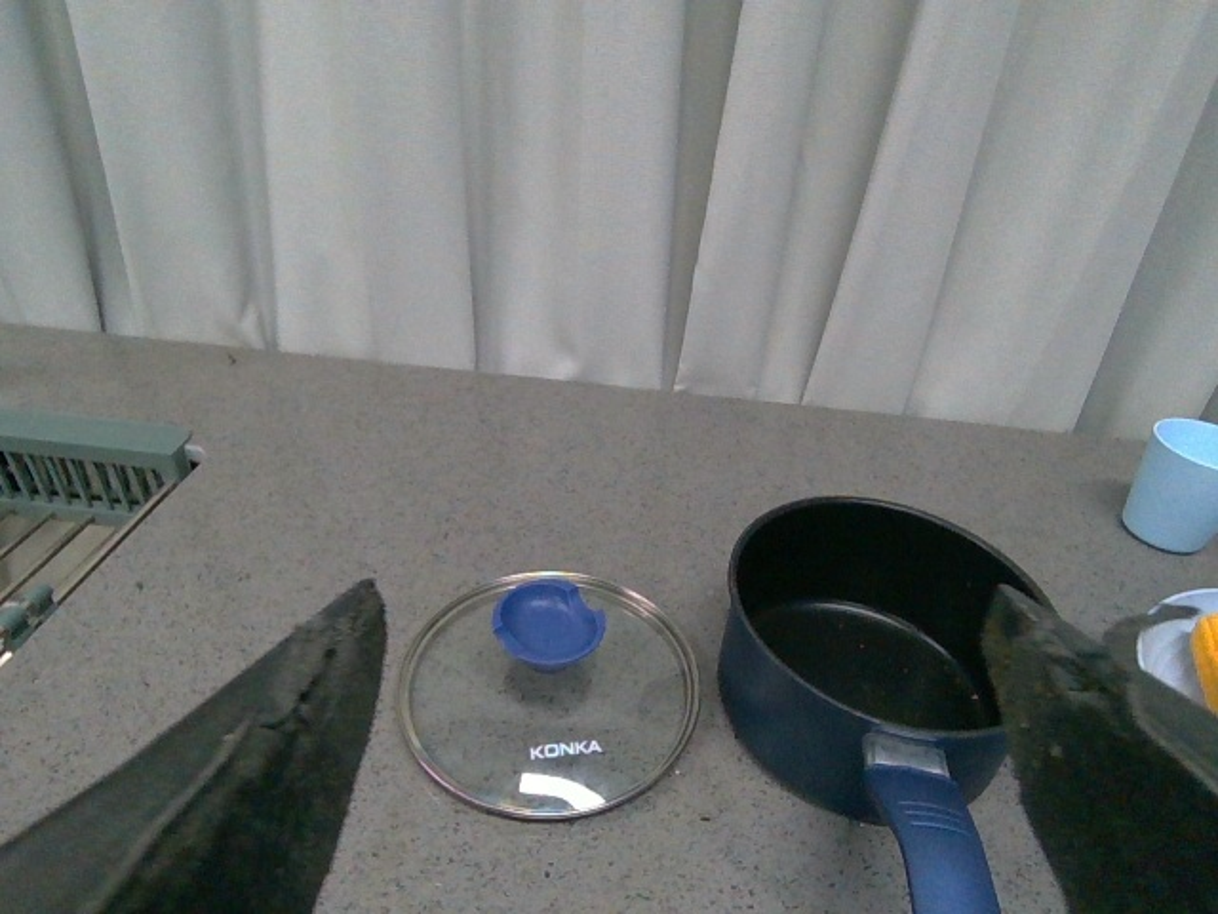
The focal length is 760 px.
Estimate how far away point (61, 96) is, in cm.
66.0
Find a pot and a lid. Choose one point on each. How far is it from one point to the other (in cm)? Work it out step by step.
Pot: pixel (857, 690), depth ≈ 43.8 cm
Lid: pixel (547, 690), depth ≈ 42.5 cm
Difference across the image ≈ 17.8 cm
Depth difference = 43.8 − 42.5 = 1.3 cm
Distance = √(difference across the image² + depth difference²) = √(17.8² + 1.3²) = 17.8 cm
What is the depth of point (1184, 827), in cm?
6.8
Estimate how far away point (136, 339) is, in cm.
76.0
